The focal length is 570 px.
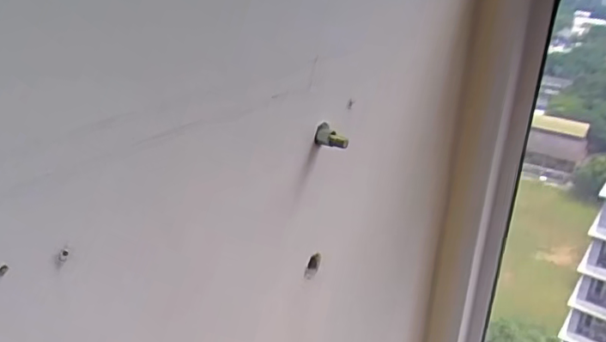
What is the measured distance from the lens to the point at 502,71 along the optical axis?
0.687 metres

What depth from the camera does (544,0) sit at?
0.650 m

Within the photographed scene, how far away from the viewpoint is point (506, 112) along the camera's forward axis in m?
0.730

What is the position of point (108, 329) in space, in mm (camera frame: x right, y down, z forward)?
(-142, 116, 418)

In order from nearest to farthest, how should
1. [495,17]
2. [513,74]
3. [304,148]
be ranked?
[304,148] → [495,17] → [513,74]

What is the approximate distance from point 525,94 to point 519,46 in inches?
3.04

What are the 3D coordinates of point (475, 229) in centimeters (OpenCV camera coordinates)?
(25.0, 8.5, 82.8)

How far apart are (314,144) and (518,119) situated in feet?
1.291

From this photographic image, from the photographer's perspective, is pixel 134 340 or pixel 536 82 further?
pixel 536 82

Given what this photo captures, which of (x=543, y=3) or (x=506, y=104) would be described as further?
(x=506, y=104)

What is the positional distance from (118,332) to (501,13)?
495 millimetres

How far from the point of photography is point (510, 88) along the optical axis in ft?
2.331

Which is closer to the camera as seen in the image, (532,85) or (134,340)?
(134,340)

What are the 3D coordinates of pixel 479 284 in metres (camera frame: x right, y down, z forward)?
(0.270, 0.174, 0.872)

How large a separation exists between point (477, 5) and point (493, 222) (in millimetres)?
361

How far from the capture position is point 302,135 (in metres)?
0.465

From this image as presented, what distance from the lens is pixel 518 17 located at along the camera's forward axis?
63.8 cm

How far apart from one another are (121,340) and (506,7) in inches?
19.78

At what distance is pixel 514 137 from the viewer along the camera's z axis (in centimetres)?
76.7

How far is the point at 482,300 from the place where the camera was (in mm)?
857

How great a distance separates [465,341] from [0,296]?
73.1cm

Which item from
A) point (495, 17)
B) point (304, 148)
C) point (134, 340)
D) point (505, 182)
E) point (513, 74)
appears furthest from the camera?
point (505, 182)

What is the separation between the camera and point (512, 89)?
0.713m
